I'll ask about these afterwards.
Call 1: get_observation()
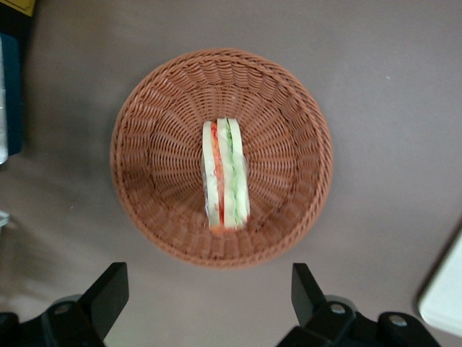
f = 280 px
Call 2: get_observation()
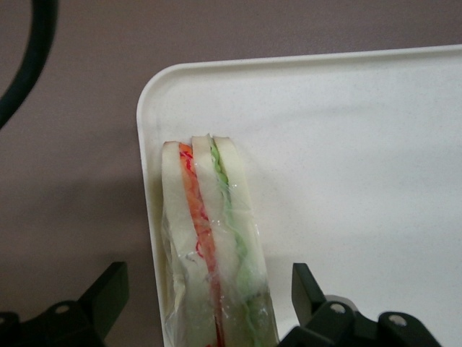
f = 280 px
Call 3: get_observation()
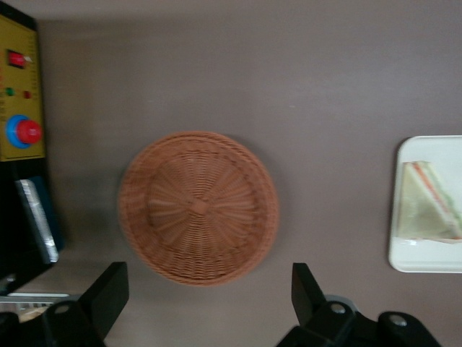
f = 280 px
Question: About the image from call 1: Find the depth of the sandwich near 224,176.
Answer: 33.4 centimeters

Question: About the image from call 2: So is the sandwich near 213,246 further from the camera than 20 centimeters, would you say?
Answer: no

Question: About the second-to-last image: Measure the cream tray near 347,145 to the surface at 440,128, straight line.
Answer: 6.8 centimeters

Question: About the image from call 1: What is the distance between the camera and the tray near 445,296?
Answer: 43.9 centimeters

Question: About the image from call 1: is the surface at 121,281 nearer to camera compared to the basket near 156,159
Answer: yes

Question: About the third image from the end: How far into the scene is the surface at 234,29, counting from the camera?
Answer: 37.8 centimeters

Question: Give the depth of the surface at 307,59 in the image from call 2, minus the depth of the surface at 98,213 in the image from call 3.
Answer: -40.0 centimeters

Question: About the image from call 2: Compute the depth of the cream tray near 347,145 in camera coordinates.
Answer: 19.8 centimeters

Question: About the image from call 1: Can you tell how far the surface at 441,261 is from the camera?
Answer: 43.1 centimeters

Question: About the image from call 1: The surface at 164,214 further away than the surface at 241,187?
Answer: yes

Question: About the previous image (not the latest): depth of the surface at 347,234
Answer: 20.7 centimeters

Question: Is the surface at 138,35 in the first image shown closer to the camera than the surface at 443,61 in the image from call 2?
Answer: no

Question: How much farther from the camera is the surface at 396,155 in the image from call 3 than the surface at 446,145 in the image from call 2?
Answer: 31.5 centimeters

